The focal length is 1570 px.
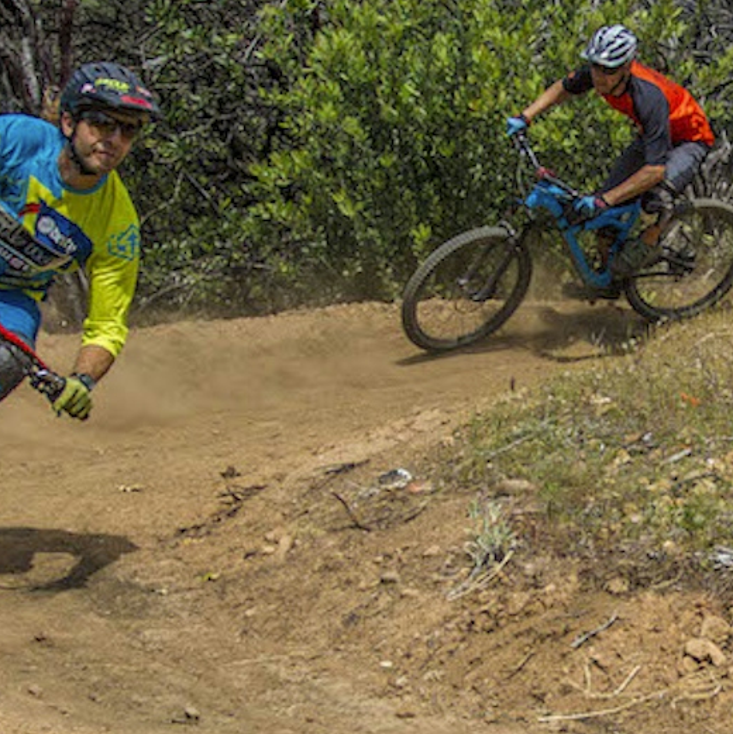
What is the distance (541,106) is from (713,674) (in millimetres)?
6206

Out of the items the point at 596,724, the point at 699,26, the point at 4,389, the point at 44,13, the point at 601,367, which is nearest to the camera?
the point at 596,724

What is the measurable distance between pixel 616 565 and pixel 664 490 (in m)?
0.54

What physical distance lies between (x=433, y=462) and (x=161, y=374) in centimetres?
400

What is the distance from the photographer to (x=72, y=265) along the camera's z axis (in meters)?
7.12

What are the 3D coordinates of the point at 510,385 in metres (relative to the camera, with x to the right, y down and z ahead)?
(0.81, 0.11, 9.06)

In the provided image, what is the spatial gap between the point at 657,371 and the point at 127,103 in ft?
10.9

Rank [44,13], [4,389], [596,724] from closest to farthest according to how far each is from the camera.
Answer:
[596,724] → [4,389] → [44,13]

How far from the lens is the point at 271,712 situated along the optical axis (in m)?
5.91

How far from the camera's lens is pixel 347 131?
13.7m

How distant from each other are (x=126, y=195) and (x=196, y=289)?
856cm

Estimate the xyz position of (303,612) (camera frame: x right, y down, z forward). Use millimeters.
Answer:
(-281, 1095, 6949)

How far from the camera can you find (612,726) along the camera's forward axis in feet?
18.2

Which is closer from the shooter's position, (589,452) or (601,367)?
(589,452)

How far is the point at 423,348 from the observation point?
37.8ft

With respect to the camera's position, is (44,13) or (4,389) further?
(44,13)

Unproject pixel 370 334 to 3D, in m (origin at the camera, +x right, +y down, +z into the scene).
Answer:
(0.02, -0.24, 11.99)

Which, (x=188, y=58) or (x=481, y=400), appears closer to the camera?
(x=481, y=400)

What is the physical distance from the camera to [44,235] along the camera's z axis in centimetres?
687

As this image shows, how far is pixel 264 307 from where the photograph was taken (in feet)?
50.6

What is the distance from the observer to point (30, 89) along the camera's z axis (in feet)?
49.3

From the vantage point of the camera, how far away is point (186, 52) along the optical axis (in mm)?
15948

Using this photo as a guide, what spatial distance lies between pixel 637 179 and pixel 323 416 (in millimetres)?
2871
